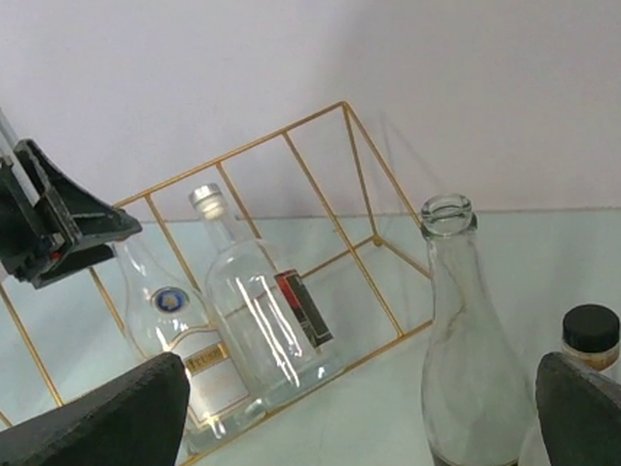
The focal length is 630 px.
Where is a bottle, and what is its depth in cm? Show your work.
Location: (476, 401)
Opposite edges: (422, 373), (517, 359)
Apparent size = √((517 - 422)² + (373 - 359)²) = 96 px
Physical size ≈ 6.6 cm
Distance = focal length · physical size / apparent size = 630 · 6.6 / 96 = 43.3 cm
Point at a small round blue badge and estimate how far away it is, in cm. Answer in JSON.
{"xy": [169, 299], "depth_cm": 59.1}
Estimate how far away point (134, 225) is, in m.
0.587
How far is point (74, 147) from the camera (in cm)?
102.8
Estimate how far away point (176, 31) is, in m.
0.845
